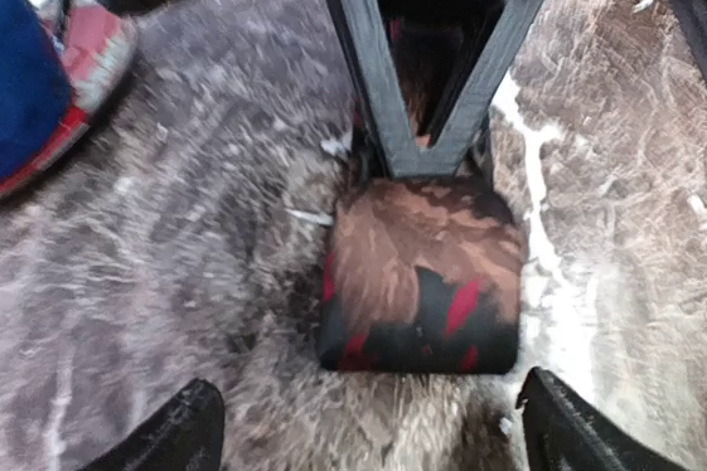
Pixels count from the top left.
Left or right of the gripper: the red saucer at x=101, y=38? left
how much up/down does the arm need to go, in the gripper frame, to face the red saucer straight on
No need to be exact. up: 3 inches
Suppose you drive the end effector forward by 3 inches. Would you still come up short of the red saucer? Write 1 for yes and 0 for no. 1
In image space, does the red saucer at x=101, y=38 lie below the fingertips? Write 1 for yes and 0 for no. 0
